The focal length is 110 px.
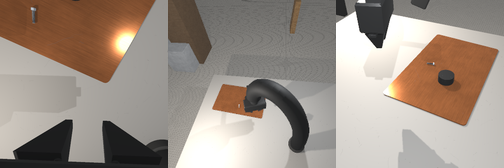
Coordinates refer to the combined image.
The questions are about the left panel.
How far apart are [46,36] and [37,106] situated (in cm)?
16.4

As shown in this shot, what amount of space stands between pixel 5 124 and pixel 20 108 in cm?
7.2

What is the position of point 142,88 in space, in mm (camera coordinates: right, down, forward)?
(128, 10, 247)

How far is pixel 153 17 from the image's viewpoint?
19.6cm

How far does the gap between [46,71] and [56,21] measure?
99 millimetres

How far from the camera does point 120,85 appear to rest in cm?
24.7

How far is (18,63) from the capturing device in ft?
0.791

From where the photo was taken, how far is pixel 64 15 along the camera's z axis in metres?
0.200

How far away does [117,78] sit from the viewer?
24.1cm

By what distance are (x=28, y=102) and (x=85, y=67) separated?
16.3cm

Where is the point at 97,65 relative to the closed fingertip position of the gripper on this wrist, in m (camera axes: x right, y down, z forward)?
(0.024, -0.082, 0.105)

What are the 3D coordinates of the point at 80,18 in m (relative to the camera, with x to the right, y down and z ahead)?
(-0.005, -0.115, 0.201)

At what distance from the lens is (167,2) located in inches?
7.35

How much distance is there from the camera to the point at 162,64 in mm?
225

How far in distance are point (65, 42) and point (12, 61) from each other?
0.121 m

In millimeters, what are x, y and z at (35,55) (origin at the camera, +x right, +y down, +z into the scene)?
(-98, -58, 232)

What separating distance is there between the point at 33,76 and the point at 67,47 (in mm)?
98

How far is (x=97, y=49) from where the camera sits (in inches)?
8.59

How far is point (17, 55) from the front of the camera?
23.5 centimetres
